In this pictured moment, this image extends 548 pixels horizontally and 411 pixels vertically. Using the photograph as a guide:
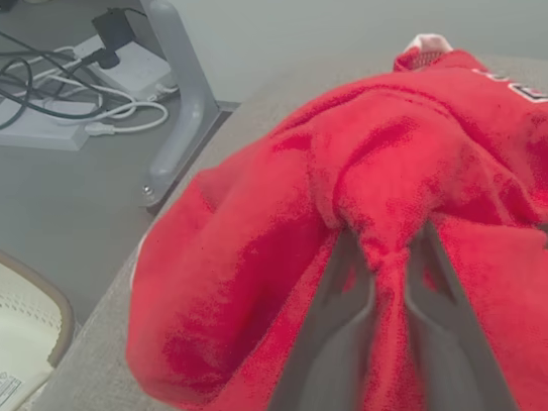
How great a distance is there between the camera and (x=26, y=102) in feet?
3.576

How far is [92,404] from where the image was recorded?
0.225 m

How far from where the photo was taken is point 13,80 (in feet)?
3.819

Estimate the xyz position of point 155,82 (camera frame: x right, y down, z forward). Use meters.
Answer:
(-0.225, -0.241, 1.040)

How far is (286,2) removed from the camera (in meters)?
0.612

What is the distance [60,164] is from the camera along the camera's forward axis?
3.222 feet

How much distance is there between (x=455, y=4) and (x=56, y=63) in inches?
35.34

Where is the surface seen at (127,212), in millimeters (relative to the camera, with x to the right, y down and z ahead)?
(-217, 9, 846)

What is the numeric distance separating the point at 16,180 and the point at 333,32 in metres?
0.653

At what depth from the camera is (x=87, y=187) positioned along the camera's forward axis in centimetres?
92.6

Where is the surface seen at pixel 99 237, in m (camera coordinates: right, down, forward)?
(-0.253, 0.046, 0.836)

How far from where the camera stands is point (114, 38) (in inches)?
44.57

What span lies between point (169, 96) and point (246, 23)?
15.11 inches

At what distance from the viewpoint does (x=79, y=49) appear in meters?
1.166

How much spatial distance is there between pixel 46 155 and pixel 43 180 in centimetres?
6.0

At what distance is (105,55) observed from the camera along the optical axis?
112.1cm
